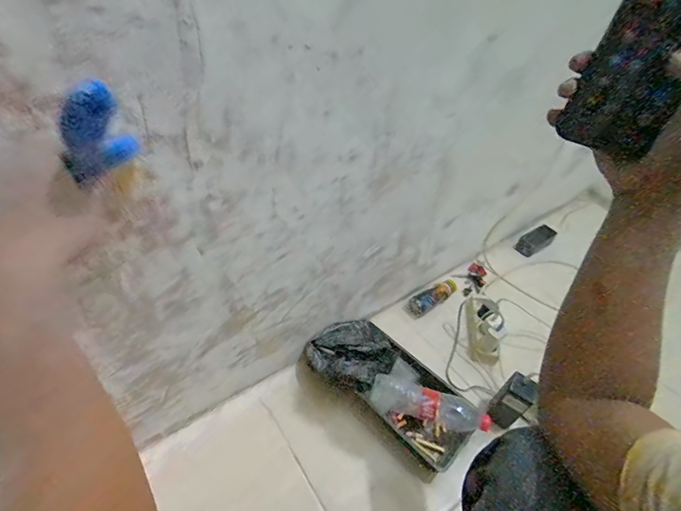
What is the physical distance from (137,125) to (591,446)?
1.739 ft

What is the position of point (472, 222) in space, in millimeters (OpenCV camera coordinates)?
(422, -106, 1180)

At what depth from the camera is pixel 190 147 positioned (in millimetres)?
405

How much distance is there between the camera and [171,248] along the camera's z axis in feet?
1.550

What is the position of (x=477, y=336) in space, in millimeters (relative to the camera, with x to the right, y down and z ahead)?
(340, 201, 915)

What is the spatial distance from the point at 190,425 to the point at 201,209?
1.737ft

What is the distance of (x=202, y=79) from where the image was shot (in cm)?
36.6

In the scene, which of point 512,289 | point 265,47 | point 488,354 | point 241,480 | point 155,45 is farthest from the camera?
point 512,289

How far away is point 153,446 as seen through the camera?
718 mm

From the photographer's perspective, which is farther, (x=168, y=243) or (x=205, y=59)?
(x=168, y=243)

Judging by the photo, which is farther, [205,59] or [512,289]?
[512,289]

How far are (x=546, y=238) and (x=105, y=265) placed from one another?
1.163m

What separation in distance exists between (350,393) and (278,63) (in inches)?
24.42

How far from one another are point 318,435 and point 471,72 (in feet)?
2.749

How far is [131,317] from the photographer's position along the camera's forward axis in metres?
0.500

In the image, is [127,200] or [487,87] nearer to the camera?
[127,200]

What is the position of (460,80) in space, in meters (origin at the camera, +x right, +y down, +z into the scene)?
(0.267, -0.391, 0.828)

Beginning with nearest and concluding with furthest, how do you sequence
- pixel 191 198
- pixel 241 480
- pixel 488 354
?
1. pixel 191 198
2. pixel 241 480
3. pixel 488 354

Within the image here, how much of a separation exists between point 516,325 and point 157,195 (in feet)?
2.915

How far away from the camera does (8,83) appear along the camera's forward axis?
28.5cm

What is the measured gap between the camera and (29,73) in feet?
0.944

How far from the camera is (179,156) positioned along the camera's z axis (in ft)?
1.321

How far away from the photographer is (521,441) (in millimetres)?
398
